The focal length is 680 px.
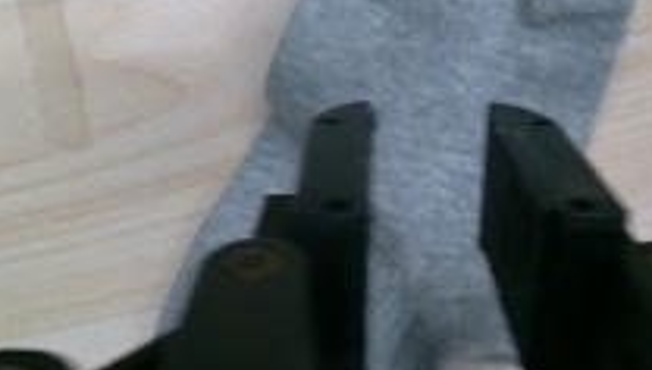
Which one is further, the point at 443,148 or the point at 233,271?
the point at 443,148

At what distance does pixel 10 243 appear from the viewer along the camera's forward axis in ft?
0.53

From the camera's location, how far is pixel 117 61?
0.16 meters

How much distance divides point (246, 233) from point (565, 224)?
93 millimetres

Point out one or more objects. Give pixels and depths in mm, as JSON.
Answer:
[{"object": "grey sock", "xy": [456, 83], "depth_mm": 153}]

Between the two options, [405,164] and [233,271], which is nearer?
[233,271]

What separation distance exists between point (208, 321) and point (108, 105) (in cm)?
10.4

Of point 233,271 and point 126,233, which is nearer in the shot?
point 233,271

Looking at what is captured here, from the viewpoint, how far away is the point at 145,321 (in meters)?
0.16

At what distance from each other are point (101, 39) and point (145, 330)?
0.07 meters

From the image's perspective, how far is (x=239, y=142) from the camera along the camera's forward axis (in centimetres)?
16.0

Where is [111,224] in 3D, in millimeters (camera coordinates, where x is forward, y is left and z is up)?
(161, 49, -9)

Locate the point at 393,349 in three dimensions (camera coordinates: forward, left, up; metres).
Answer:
(0.154, -0.015, -0.037)

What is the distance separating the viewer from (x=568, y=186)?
8.2cm

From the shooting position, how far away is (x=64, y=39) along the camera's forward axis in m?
0.16

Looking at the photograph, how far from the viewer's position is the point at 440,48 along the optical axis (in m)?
0.15

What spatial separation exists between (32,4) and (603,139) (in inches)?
5.39

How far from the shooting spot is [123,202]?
0.527ft
